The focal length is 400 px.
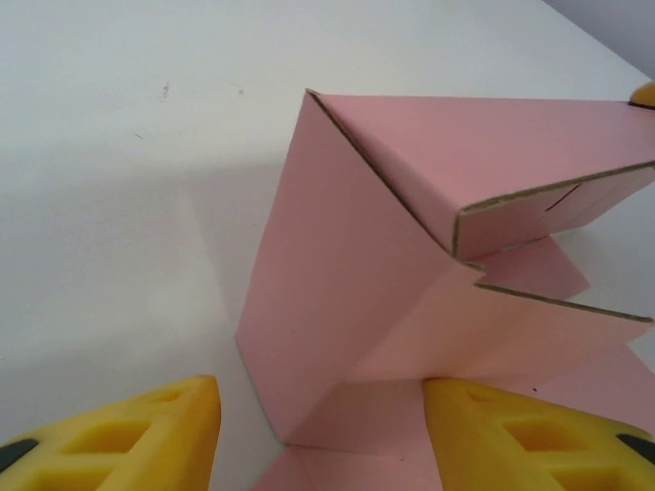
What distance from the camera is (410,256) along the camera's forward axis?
62 millimetres

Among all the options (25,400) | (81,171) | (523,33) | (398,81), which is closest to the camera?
(25,400)

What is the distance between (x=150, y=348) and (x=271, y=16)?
0.25 meters

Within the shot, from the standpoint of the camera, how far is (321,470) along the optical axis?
12.6cm

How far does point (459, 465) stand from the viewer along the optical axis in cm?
7.7

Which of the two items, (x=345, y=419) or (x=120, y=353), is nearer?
(x=345, y=419)

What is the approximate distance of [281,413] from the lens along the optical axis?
121mm

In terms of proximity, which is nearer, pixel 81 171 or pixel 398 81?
pixel 81 171

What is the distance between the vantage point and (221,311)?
5.81 inches

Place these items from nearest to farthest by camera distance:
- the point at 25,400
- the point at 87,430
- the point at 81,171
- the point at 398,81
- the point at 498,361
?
the point at 87,430, the point at 498,361, the point at 25,400, the point at 81,171, the point at 398,81

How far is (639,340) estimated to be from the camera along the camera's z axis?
0.21 meters

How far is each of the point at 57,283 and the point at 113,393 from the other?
1.71 inches

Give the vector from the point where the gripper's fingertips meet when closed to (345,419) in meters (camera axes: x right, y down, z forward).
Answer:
(0.004, 0.012, 0.014)

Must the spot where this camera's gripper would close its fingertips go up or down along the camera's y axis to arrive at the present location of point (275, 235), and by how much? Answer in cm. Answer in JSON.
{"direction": "up", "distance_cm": 3.7}

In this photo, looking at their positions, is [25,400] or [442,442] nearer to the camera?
[442,442]

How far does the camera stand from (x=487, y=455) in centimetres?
6.4

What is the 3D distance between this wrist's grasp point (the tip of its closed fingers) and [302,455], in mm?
47

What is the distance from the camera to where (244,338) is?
0.14 m

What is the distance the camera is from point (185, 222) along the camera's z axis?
165mm

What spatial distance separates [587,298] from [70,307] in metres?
0.24

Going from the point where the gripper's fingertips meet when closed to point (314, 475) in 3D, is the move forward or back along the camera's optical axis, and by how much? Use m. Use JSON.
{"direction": "forward", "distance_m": 0.032}

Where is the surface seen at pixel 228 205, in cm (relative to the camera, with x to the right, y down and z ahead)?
(-4.2, -1.8, 17.7)

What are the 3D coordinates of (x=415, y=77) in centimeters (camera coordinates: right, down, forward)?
(6.8, -12.6, 29.8)

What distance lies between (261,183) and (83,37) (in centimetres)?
12.9

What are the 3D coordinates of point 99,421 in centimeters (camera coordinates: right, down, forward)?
(-3.9, 3.1, 7.0)

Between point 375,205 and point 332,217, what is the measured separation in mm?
13
